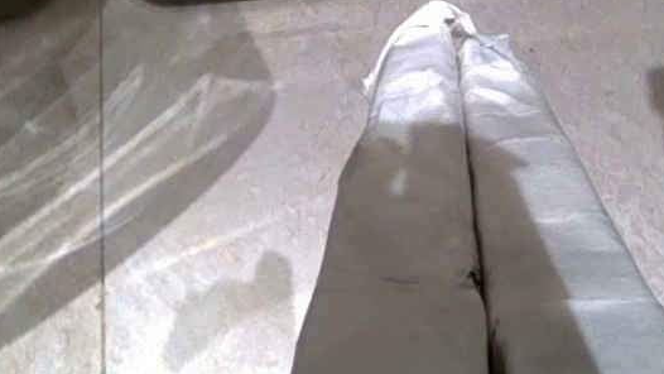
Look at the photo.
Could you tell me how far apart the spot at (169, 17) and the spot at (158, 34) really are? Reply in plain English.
The distance separating the spot at (169, 17) and the spot at (158, 34) is roughly 0.021 m.
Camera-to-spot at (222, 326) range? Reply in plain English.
In this image, the depth of the spot at (222, 326) is roughly 0.712 m.
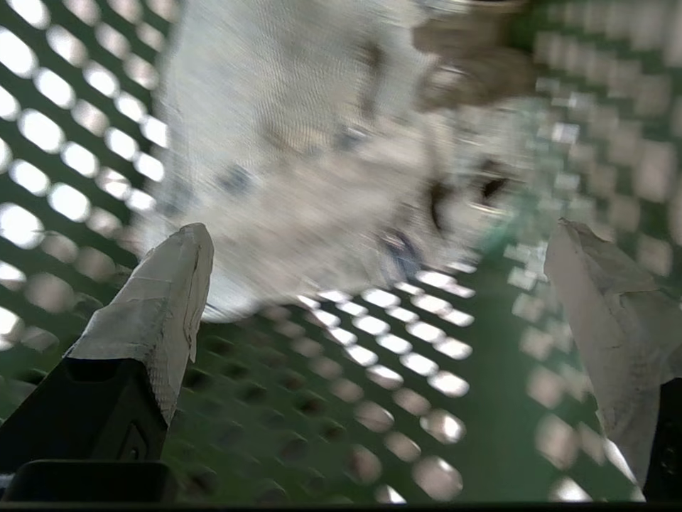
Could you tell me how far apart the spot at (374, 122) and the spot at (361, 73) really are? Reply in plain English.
The distance separating the spot at (374, 122) and the spot at (361, 73) is roughly 0.031 m.
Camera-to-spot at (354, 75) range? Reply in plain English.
In this image, the depth of the spot at (354, 75) is roughly 0.278 m.
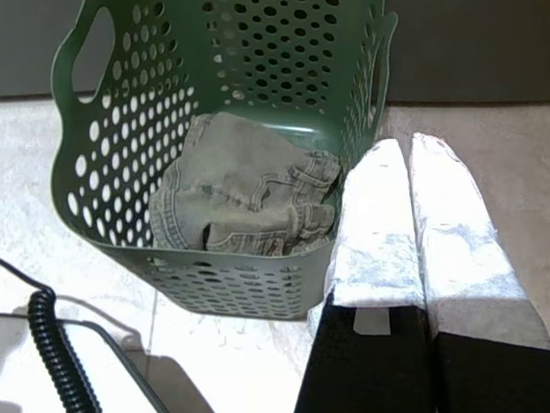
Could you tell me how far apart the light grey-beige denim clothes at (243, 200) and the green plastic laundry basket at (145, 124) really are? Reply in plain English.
The distance separating the light grey-beige denim clothes at (243, 200) and the green plastic laundry basket at (145, 124) is roughly 0.143 m.
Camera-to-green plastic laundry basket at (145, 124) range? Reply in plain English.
In this image, the depth of the green plastic laundry basket at (145, 124) is roughly 0.681 m.
